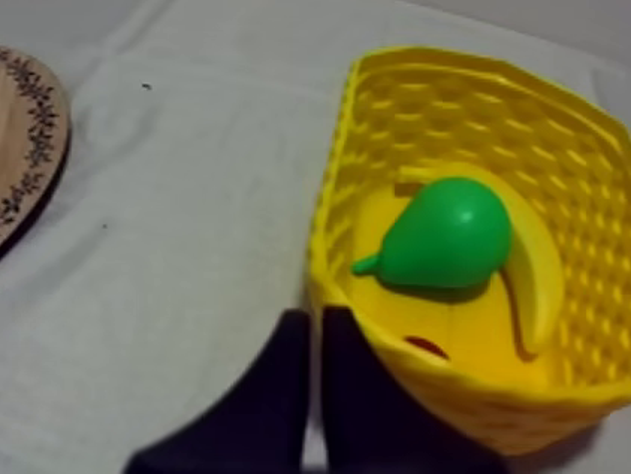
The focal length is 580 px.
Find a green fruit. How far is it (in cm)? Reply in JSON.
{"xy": [446, 242], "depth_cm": 31.5}
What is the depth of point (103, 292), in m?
0.308
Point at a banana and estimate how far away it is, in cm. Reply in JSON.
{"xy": [534, 271], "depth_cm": 32.9}
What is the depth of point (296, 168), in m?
0.406
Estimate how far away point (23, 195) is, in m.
0.333
